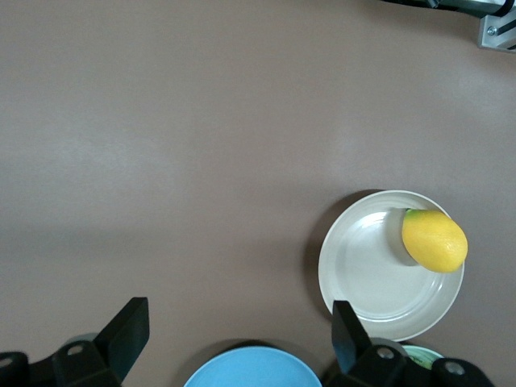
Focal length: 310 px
Q1. Scanning the gripper left-to-right across the camera view, does it line up with the lemon seen at (434, 239) after or before crossing where it is now?
A1. after

Q2. Would taping a card over the right half of the image leave the lemon seen at (434, 239) mostly uncovered?
A2. no

